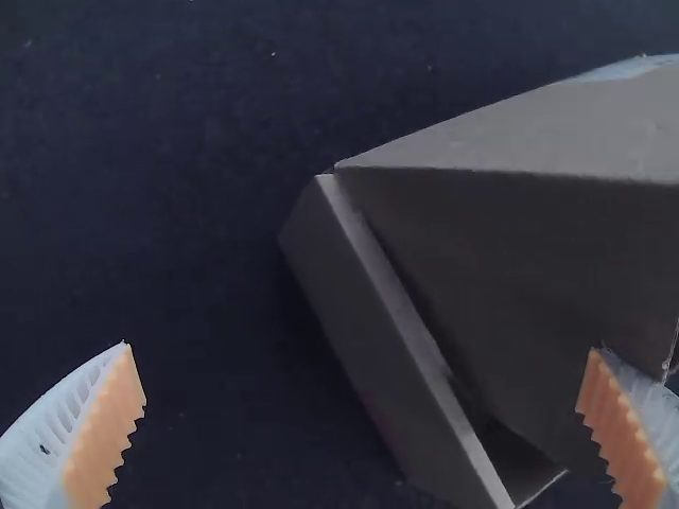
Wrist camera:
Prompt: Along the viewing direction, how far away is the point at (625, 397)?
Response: approximately 4.0 in

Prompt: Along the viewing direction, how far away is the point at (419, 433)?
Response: approximately 7.8 in

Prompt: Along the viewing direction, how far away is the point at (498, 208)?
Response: approximately 5.1 in

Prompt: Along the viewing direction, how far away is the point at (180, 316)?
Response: approximately 9.4 in

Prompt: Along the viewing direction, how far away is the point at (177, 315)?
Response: approximately 9.4 in

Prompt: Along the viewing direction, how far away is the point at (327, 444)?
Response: approximately 9.6 in

